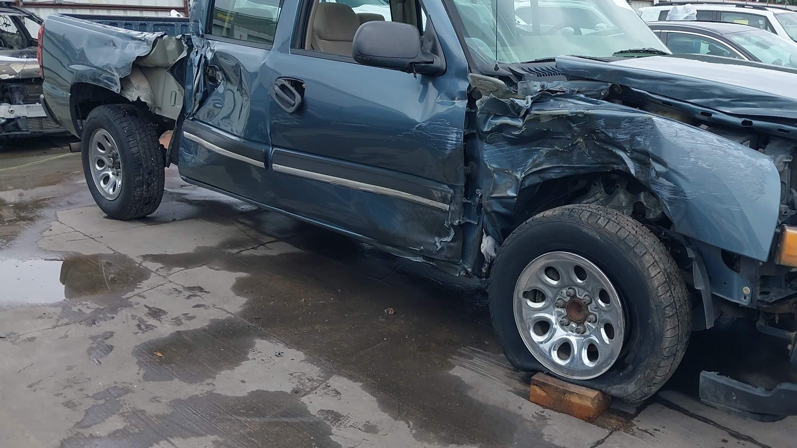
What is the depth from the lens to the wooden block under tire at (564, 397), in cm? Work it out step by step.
Edge pixels: (530, 384), (606, 408)
Real span across the line of sight ≈ 33.5 cm
Span in the image = √((606 - 530)² + (408 - 384)²) = 80 px
Focal length ≈ 740 px
Distance from the camera = focal length · real span / span in the image = 740 · 33.5 / 80 = 309.9 cm
